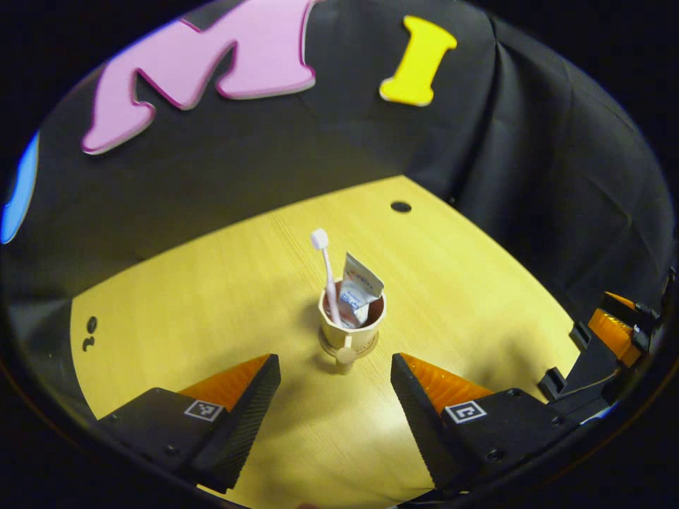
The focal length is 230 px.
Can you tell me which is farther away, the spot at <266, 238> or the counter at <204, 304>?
the spot at <266, 238>
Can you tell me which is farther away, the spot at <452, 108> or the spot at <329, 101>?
the spot at <452, 108>
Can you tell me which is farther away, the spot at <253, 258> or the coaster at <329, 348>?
the spot at <253, 258>
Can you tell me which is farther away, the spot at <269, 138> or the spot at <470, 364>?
the spot at <269, 138>
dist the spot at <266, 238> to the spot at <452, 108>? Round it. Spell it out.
sixty-one centimetres
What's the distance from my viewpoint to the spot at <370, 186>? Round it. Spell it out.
fifty-seven centimetres
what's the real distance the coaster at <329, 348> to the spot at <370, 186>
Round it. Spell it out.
forty-six centimetres
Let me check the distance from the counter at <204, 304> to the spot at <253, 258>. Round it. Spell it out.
thirteen centimetres
